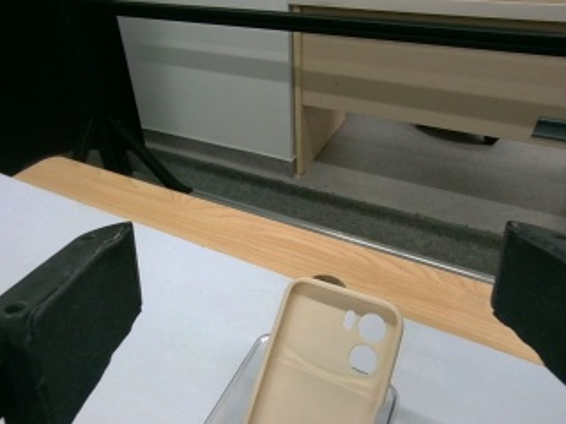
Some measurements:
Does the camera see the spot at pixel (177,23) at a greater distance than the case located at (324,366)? yep
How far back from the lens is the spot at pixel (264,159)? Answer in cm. Close to 170.6 centimeters.
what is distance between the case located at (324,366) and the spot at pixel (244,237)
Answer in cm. Roughly 26.0 centimeters in a straight line.
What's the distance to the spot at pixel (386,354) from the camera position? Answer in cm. The camera is 24.2 centimeters from the spot at pixel (386,354).
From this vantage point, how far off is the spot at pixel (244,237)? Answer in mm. Somewhere near 491 millimeters.
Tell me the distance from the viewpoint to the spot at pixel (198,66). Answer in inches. That's 61.2 inches.
